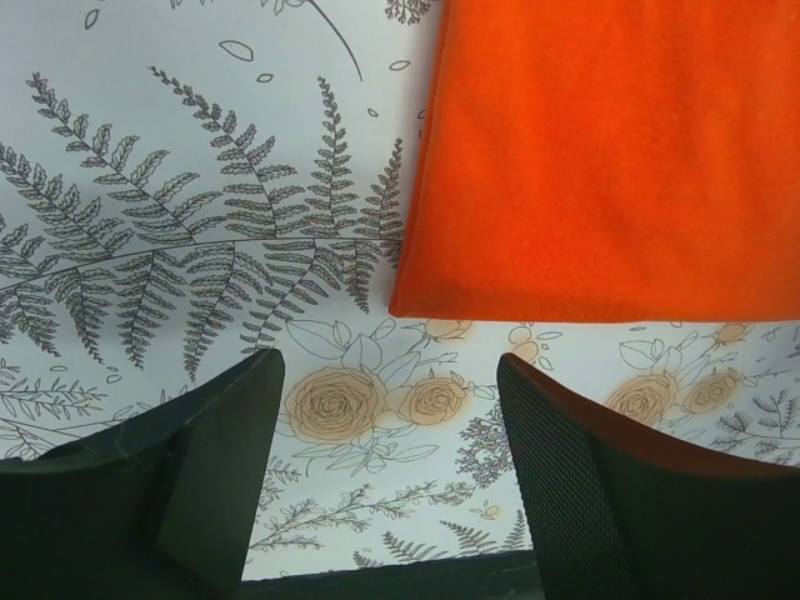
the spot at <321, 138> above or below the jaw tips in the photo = Above.
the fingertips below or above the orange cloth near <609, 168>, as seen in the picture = Below.
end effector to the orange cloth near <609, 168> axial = 0.048 metres.
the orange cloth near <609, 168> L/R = Right.
